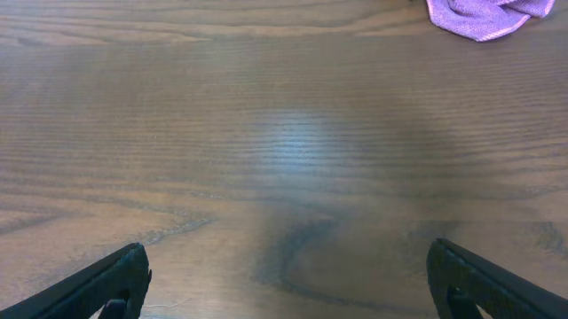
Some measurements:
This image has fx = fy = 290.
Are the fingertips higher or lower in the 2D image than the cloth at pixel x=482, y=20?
In the 2D image, the fingertips appear lower than the cloth at pixel x=482, y=20.
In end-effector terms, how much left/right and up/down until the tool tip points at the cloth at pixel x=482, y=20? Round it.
7 inches to the right and 3 inches up should do it.
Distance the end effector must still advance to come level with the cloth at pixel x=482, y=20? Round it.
Looks like 8 inches.
